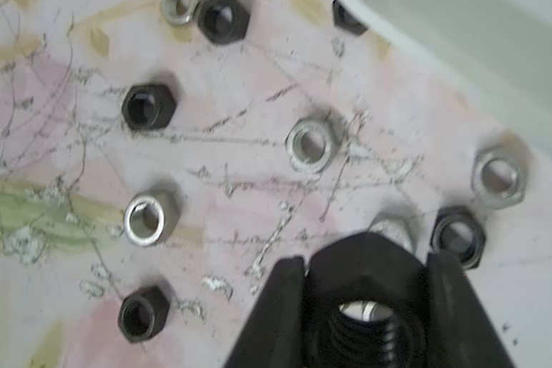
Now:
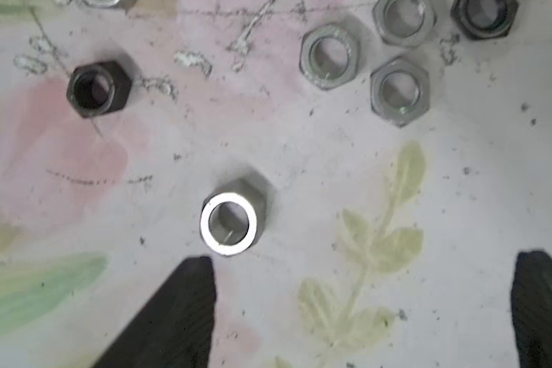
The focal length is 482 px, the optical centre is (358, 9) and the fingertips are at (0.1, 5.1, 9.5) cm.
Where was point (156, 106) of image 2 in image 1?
[189, 326]
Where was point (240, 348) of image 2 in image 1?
out of view
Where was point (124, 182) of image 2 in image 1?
out of view
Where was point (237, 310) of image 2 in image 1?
out of view
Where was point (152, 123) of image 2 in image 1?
[186, 342]
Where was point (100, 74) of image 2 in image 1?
[143, 305]
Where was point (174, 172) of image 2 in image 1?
out of view
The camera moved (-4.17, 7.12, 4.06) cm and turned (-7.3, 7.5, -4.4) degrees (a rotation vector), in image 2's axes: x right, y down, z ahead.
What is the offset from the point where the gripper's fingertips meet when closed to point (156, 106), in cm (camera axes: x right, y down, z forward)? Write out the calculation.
In image 1: (189, 326)
Lens distortion: small, but non-square pixels can throw off triangulation
Depth: about 20.6 cm
Right of the camera: about -8.6 cm
Down from the camera: about 3.9 cm
From the fingertips = (right, down, depth) - fingertips = (-8.6, 3.9, 20.6) - (0.1, 5.1, 9.5) = (-8.7, -1.2, 11.1) cm
Between the fingers? no
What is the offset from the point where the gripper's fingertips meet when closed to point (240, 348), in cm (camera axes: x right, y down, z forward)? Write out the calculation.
In image 1: out of view, so can't triangulate
Depth: about 19.8 cm
Right of the camera: about -4.9 cm
Down from the camera: about 13.0 cm
From the fingertips = (right, down, depth) - fingertips = (-4.9, 13.0, 19.8) - (0.1, 5.1, 9.5) = (-5.0, 7.9, 10.3) cm
Between the fingers? no
